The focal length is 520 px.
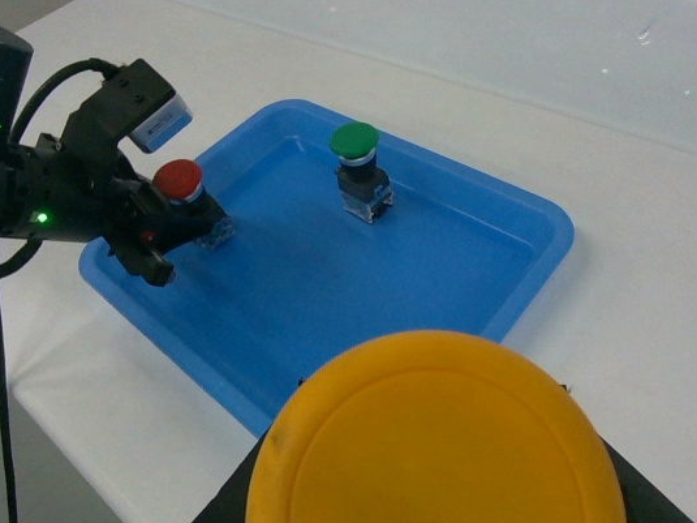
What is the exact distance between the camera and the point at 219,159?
48.9 centimetres

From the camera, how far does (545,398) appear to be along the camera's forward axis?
62mm

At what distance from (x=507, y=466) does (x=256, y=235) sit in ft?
1.328

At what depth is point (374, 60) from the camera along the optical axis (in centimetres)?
60.2

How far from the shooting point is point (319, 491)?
60mm

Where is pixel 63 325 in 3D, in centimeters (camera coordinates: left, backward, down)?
(23.1, -43.1, 5.2)

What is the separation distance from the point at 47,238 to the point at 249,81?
360 millimetres

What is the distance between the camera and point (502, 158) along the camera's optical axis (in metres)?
0.459

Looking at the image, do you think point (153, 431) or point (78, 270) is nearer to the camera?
point (153, 431)

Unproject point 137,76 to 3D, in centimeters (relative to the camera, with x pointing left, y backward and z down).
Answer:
(12.5, -32.2, -10.9)

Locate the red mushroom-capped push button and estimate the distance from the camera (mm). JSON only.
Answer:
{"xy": [177, 180], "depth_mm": 397}

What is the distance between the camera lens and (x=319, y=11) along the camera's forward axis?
653mm

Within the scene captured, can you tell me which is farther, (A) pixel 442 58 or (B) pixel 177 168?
(A) pixel 442 58

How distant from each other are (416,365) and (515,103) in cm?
49.8

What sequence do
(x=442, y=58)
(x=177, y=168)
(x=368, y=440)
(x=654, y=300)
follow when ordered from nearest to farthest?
(x=368, y=440)
(x=654, y=300)
(x=177, y=168)
(x=442, y=58)

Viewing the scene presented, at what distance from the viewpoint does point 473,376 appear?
0.207 feet

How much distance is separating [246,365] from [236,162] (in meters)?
0.214

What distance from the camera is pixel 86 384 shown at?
1.276 feet
